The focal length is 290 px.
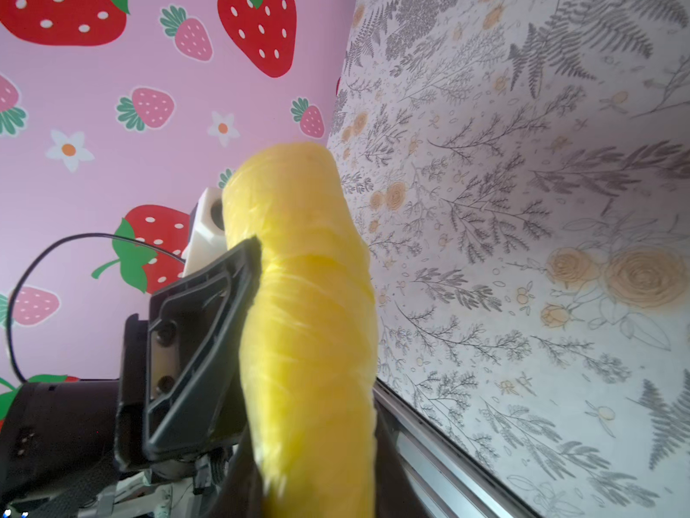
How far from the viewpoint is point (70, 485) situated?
14.2 cm

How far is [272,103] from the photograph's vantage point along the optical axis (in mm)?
606

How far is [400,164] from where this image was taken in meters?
0.428

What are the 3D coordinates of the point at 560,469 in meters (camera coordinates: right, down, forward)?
(0.159, 0.147, 0.240)

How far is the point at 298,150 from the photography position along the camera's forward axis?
109mm

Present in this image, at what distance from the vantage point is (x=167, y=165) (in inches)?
20.33

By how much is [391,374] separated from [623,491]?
21.0cm

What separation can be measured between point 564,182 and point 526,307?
0.338ft

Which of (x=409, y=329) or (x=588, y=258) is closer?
(x=588, y=258)

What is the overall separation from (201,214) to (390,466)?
14.6 cm

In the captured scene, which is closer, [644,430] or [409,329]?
[644,430]

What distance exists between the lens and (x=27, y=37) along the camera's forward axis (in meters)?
0.384

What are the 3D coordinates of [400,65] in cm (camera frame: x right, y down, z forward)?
(8.4, -28.2, 46.1)

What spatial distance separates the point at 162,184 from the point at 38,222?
0.200 meters

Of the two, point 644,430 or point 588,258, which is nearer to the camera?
point 644,430

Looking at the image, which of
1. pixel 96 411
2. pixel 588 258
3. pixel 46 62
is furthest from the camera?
pixel 46 62

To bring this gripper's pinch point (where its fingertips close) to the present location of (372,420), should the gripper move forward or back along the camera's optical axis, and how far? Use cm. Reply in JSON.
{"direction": "back", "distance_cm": 1.8}

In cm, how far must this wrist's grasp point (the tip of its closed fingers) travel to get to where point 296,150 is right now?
8.9

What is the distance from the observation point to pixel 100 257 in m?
0.481

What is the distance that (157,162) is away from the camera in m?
0.506

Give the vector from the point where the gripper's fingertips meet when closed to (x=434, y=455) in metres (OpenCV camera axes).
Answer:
(0.102, 0.144, 0.227)

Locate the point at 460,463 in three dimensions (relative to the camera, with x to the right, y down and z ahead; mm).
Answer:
(110, 185, 299)

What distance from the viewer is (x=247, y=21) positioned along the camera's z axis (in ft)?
1.813

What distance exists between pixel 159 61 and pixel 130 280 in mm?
380

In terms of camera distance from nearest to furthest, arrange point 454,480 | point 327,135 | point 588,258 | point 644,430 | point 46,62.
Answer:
point 644,430
point 588,258
point 454,480
point 46,62
point 327,135

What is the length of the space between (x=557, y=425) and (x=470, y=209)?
0.628 feet

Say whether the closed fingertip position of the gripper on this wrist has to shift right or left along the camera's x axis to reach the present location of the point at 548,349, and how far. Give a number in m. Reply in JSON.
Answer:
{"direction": "right", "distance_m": 0.173}
